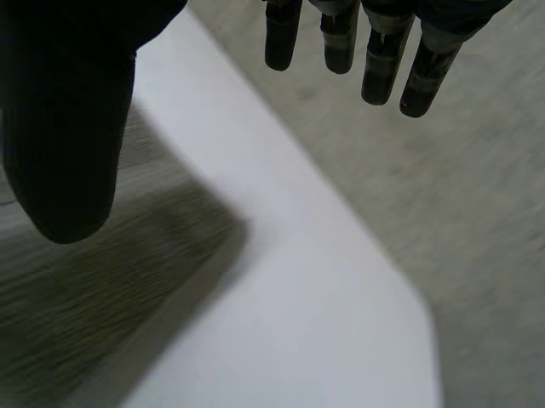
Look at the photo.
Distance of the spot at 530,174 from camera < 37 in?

yep

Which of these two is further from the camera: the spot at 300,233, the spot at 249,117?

It's the spot at 249,117.

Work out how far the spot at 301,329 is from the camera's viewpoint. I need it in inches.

Somewhere near 11.8 in.

